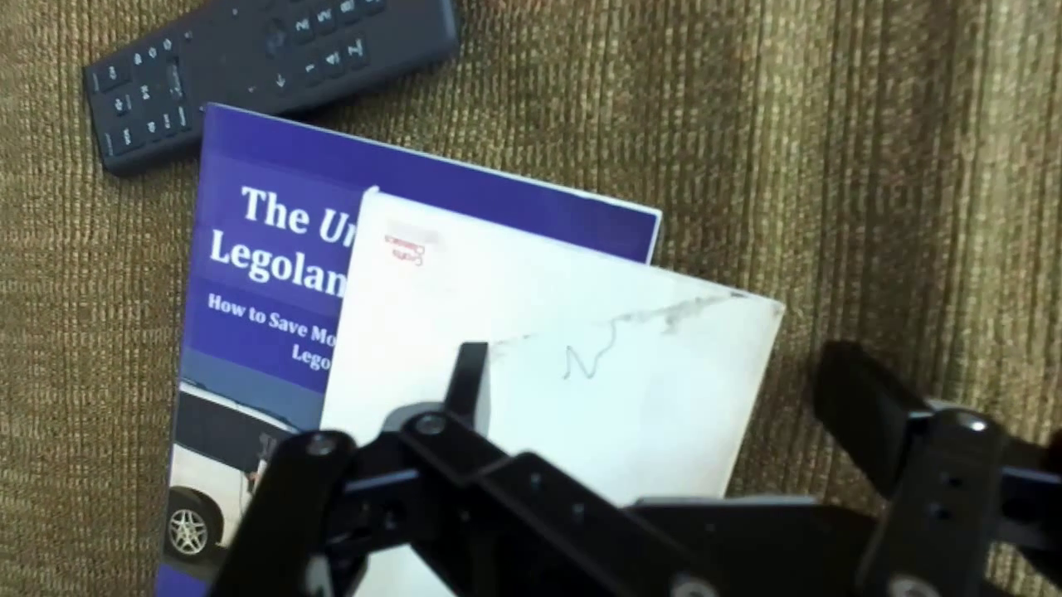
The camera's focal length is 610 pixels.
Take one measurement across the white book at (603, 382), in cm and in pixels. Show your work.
True span ≈ 12.9 cm
Opposite edges: (342, 309), (747, 422)
Apparent span = √((747 − 342)² + (422 − 309)²) = 420 px
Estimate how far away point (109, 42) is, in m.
0.258
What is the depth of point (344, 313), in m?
0.200
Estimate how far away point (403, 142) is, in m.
0.203
